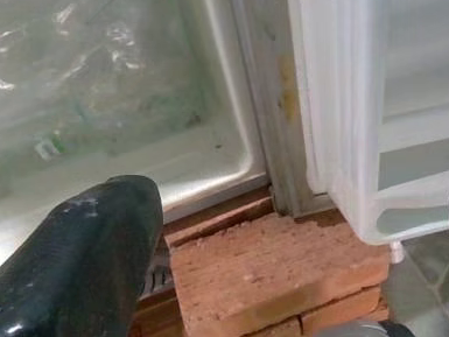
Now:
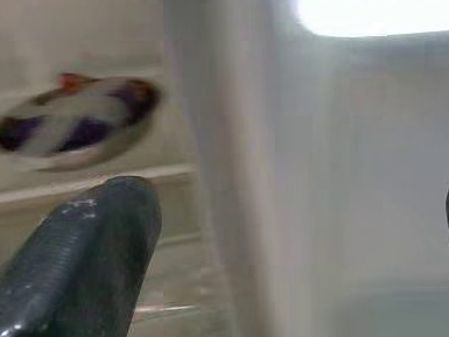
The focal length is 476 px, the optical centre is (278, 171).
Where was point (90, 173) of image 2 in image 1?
out of view
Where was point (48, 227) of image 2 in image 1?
on the gripper
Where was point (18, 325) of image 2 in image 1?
on the gripper
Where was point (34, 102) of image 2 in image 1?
out of view
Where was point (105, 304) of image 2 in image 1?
on the gripper
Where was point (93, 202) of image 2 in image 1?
on the gripper
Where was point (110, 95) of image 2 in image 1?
out of view
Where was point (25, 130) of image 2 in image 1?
out of view
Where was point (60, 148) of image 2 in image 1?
out of view
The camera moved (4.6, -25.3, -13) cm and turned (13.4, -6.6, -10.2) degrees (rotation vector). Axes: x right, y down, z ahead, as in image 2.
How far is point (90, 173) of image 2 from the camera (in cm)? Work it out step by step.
Match in image 1: out of view, so can't triangulate
Depth by eye ≈ 39.5 cm
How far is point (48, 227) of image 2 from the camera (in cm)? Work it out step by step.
Match in image 1: it moves with the camera, so can't triangulate
Depth by eye ≈ 7.1 cm
